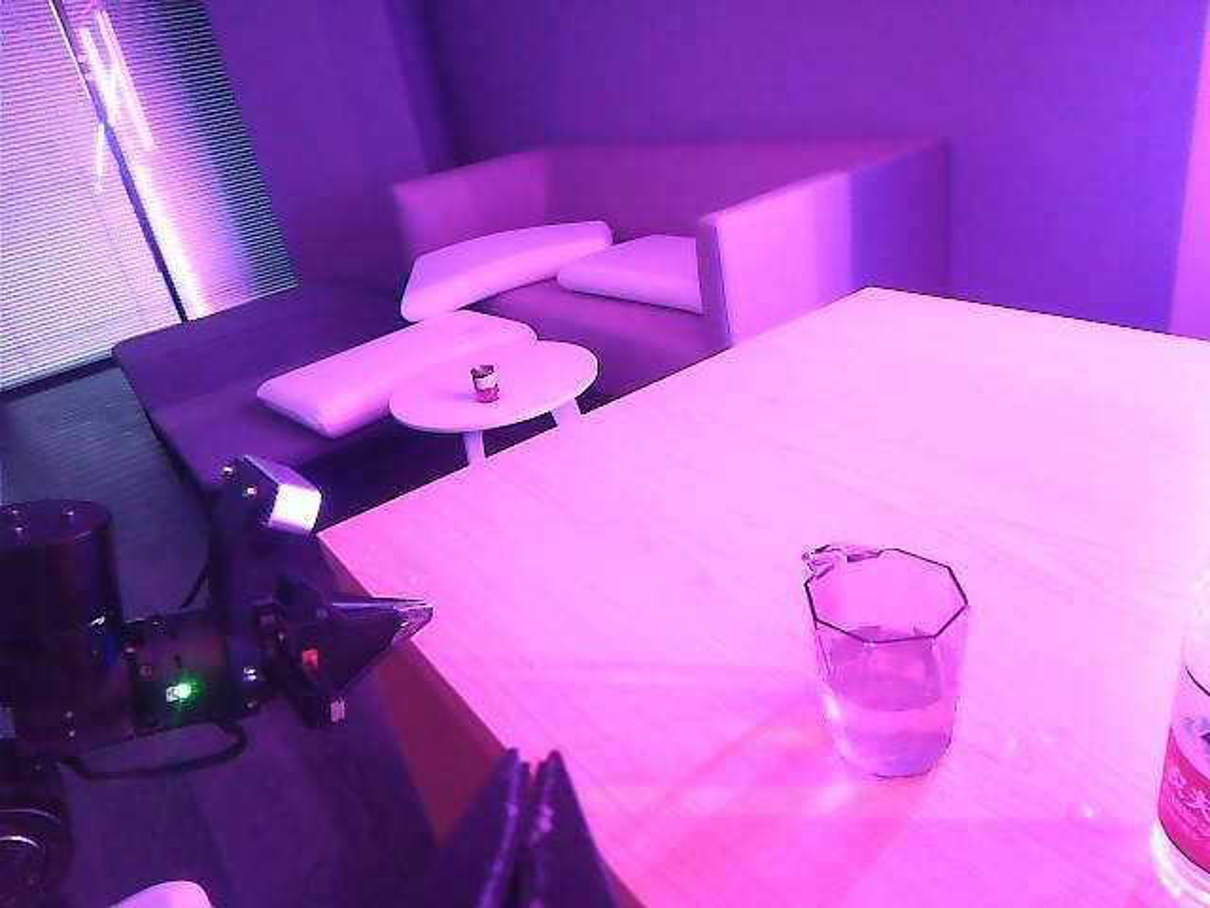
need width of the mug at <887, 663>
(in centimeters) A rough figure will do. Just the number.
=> 7
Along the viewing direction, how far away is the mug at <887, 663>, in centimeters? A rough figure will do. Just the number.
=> 42
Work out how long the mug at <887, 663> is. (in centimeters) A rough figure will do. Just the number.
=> 12
